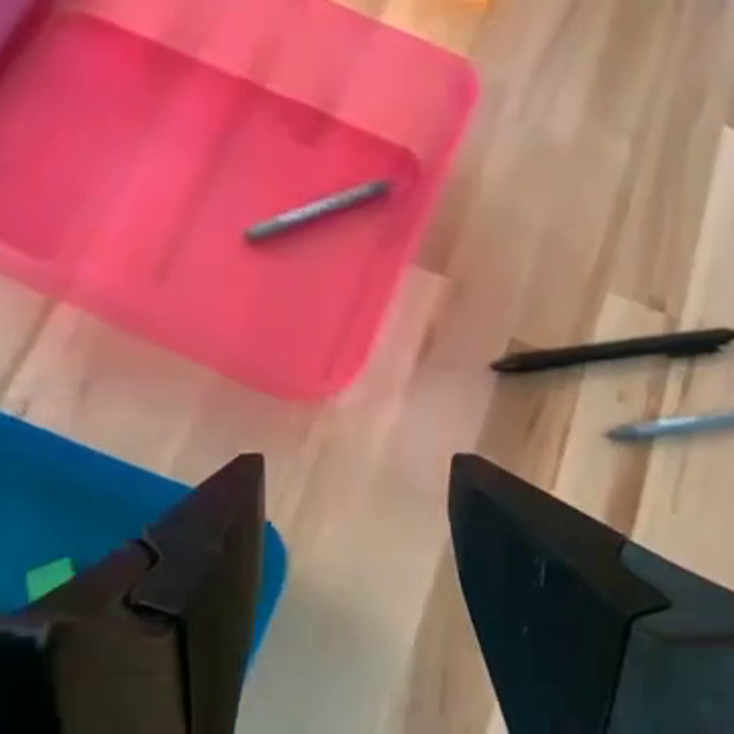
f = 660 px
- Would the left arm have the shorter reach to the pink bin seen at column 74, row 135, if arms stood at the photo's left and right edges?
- Yes
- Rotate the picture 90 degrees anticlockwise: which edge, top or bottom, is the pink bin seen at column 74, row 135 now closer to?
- Bottom
